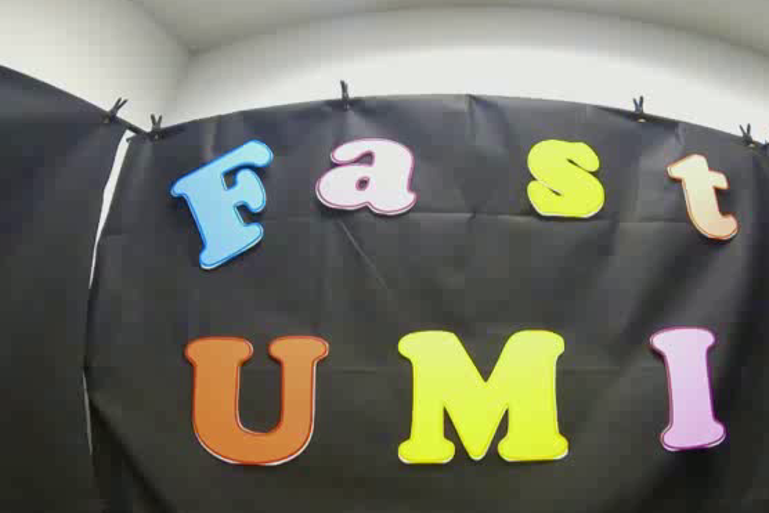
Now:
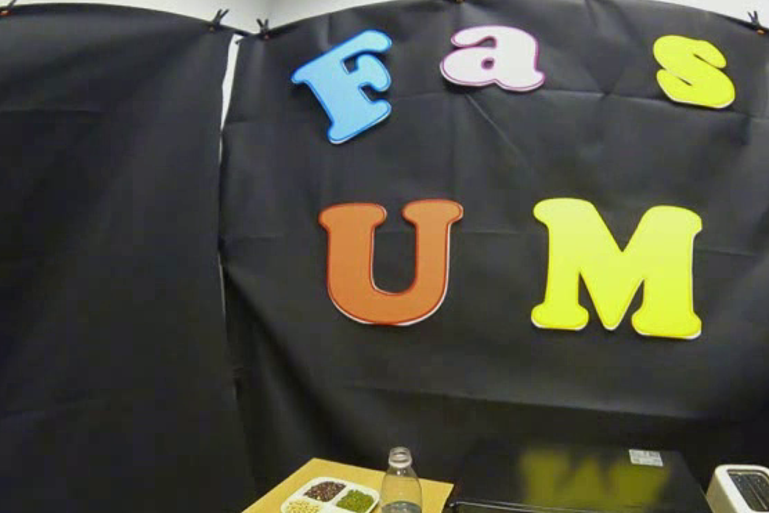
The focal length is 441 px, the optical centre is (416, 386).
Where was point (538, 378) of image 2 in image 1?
[409, 510]
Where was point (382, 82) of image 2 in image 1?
[257, 201]
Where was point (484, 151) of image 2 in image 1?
[351, 282]
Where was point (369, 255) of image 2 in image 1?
[236, 392]
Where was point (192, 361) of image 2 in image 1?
[62, 490]
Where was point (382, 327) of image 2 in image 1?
[249, 466]
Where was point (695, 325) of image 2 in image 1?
[561, 446]
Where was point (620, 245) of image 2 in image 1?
[483, 375]
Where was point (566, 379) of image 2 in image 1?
[436, 509]
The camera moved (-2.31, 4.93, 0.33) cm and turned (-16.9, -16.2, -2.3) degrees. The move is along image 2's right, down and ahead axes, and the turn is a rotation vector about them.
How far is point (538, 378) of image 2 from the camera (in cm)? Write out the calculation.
Match in image 1: (409, 510)
Lens distortion: too large to triangulate
Depth ≈ 85.9 cm
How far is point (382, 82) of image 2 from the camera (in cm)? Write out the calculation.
Match in image 1: (257, 201)
Lens distortion: too large to triangulate
Depth ≈ 77.2 cm
